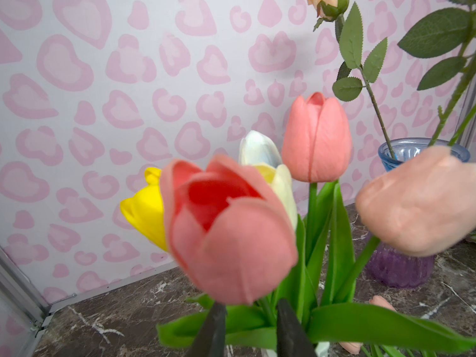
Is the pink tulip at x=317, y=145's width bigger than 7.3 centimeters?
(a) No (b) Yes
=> (a) No
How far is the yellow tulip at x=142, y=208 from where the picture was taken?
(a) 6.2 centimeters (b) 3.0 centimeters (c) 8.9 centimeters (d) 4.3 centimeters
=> (c) 8.9 centimeters
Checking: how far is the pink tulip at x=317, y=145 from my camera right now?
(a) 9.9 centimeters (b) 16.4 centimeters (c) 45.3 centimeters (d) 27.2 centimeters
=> (a) 9.9 centimeters
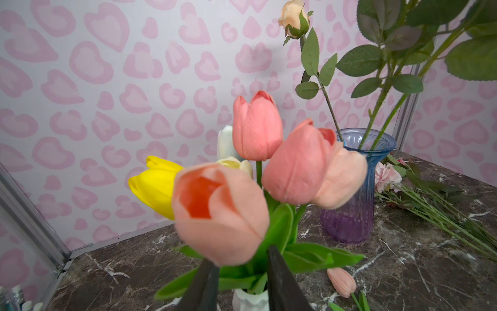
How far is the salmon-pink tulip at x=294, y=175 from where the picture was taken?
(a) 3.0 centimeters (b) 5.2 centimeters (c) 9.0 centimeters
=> (c) 9.0 centimeters
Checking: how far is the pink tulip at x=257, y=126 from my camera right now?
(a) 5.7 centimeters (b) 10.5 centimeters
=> (b) 10.5 centimeters
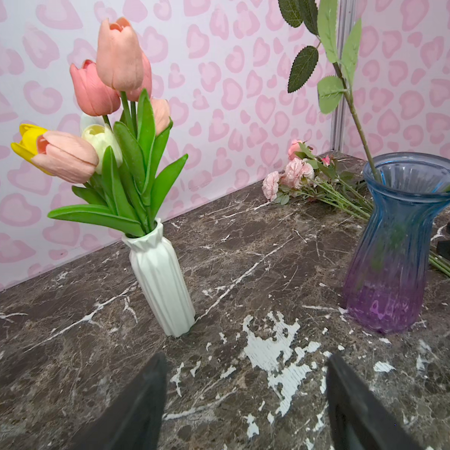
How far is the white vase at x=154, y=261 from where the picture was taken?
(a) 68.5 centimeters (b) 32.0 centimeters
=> (b) 32.0 centimeters
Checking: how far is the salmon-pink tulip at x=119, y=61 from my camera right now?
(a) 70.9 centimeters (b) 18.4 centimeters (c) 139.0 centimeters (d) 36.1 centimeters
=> (b) 18.4 centimeters
